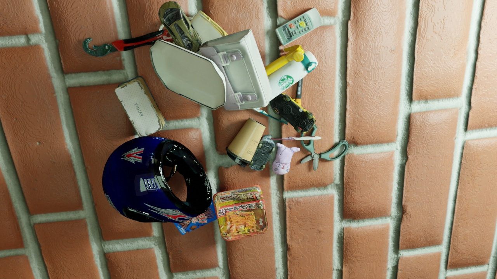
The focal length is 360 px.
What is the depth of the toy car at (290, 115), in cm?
110.3
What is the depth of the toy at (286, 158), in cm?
116.6
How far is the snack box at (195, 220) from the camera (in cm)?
120.9
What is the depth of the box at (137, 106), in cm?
106.4
